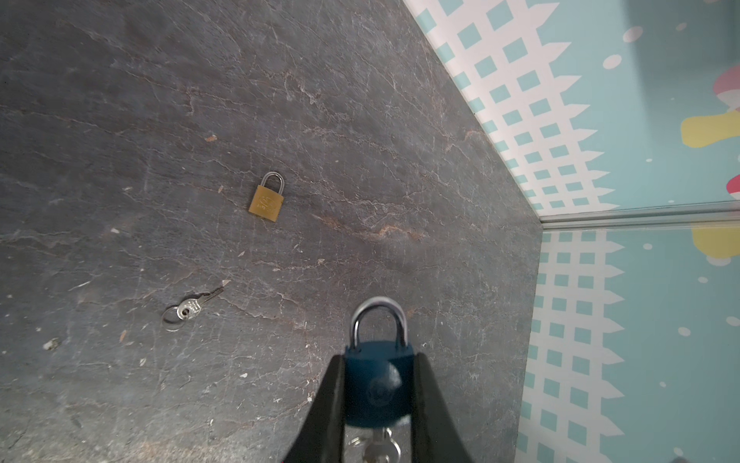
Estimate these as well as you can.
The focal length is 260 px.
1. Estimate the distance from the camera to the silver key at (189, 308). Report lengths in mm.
roughly 198mm
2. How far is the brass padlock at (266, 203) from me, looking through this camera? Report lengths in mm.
roughly 230mm
